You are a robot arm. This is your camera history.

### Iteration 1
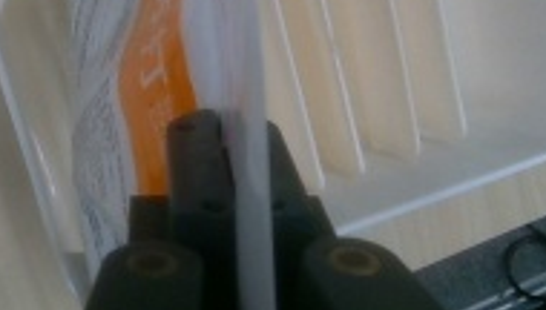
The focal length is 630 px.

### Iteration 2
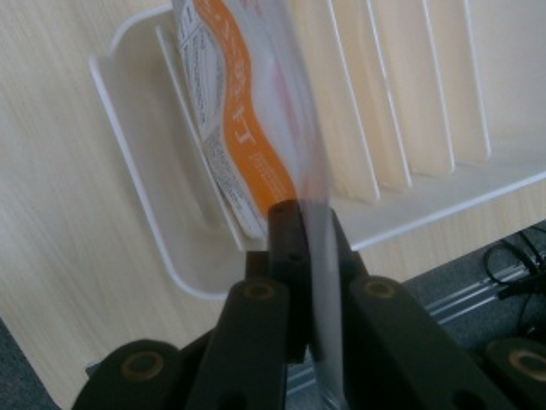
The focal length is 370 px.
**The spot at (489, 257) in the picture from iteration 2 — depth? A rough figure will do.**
37 inches or so.

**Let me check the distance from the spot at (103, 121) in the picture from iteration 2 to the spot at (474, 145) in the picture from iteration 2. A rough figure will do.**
It's about 9 inches.

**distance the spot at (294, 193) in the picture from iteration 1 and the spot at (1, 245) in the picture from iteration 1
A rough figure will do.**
About 11 inches, straight-line.

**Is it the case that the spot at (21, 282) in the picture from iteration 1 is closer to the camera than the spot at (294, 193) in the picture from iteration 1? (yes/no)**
No.

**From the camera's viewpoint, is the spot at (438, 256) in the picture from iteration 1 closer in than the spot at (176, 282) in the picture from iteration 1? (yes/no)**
No.

